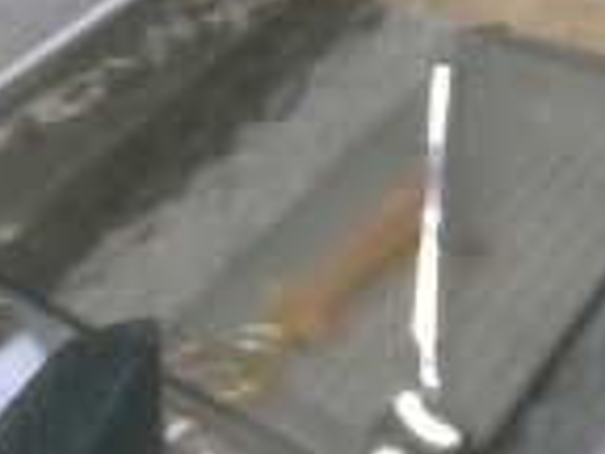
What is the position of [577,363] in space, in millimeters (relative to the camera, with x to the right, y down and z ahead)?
(64, 32, 207)

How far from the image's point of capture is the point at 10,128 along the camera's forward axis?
12.22 inches

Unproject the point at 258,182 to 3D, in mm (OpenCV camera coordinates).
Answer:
(-16, -15, 340)

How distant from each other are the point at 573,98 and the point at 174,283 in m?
0.181

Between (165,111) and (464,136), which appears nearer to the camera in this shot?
(165,111)

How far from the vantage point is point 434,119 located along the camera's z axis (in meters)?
0.384

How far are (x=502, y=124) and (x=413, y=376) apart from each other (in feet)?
0.433

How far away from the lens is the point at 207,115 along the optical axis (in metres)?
0.309

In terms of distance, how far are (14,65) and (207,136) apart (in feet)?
0.668

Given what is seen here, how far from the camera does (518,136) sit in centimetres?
36.7

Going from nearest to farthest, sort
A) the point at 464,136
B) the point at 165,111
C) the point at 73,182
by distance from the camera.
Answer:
the point at 73,182 < the point at 165,111 < the point at 464,136

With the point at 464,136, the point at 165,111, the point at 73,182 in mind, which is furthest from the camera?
the point at 464,136

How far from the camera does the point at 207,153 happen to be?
12.38 inches

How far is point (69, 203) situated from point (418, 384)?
0.394 feet

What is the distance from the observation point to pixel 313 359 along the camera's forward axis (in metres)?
0.300

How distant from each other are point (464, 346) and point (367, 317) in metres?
0.035

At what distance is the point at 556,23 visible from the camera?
0.403 m

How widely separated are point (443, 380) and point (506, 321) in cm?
3.1

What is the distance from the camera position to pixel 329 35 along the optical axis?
13.65 inches

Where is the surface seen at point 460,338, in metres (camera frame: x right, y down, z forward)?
(0.052, 0.037, 0.297)

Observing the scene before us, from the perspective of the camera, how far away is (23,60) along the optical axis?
1.551 ft

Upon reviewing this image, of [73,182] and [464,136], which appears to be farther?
[464,136]
